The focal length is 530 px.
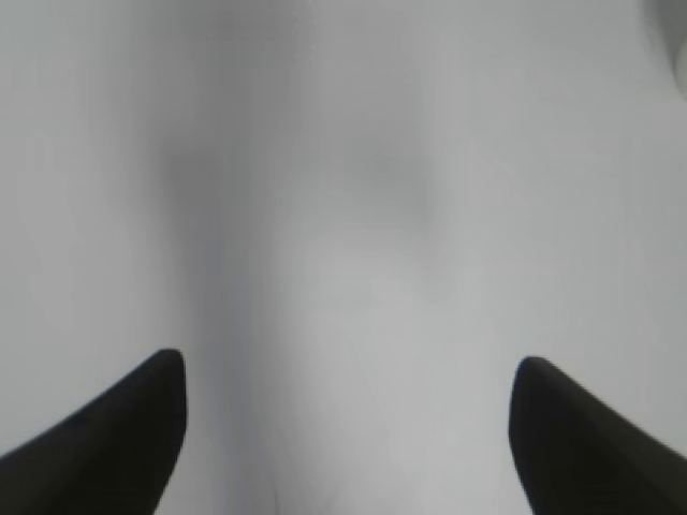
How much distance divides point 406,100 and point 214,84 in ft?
0.335

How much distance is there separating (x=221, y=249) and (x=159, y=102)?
0.086 metres

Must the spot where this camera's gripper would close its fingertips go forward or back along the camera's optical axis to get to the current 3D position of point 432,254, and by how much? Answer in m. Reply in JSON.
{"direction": "forward", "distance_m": 0.149}

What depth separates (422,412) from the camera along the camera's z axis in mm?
272

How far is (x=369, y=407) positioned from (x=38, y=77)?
258 millimetres

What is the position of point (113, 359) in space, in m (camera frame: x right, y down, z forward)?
(-0.133, 0.067, 0.301)

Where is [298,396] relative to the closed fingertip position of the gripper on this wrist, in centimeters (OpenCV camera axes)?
(-2.8, 5.0, 16.4)

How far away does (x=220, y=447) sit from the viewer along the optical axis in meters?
0.306

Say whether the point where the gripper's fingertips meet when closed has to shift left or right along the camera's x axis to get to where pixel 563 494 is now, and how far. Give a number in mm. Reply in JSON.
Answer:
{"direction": "right", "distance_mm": 37}

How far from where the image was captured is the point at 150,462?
101mm

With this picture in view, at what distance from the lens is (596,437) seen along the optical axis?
8.6cm

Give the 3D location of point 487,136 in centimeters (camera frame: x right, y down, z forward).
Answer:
(7.1, -5.3, 26.5)

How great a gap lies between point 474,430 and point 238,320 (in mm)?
136

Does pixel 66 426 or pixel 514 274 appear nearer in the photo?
pixel 66 426

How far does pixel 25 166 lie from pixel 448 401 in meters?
0.268

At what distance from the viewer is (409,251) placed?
27.0cm

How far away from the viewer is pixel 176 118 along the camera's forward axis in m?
0.286

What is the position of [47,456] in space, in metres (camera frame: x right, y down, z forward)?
(-0.043, 0.031, 0.077)

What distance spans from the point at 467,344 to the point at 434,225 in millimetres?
63

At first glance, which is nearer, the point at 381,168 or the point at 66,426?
the point at 66,426

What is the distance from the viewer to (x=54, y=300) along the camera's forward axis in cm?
30.5

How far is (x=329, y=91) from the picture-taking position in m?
0.273

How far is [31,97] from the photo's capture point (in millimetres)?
299

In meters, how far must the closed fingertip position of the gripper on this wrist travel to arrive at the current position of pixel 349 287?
0.156

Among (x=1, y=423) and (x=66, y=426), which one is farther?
(x=1, y=423)
